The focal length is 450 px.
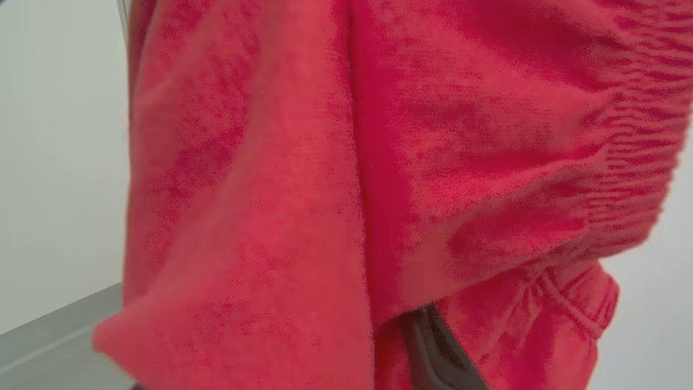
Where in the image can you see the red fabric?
[377, 145]

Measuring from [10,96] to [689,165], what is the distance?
2.709 feet

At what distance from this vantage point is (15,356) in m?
0.656

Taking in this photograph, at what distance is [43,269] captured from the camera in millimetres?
671

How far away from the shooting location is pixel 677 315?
1.633 ft

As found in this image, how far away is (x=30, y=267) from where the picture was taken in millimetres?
656

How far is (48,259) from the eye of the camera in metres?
0.677

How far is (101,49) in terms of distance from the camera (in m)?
0.715

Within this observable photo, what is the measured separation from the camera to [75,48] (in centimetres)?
68.4

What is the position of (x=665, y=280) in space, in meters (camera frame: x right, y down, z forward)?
(0.355, 0.095, 0.499)

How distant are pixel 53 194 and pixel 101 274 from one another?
15.7 centimetres

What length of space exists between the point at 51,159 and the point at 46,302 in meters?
0.233

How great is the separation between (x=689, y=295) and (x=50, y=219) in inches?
34.17

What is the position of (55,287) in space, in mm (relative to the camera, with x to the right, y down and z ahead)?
(-482, 148, 690)

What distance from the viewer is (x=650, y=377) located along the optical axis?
1.740 feet
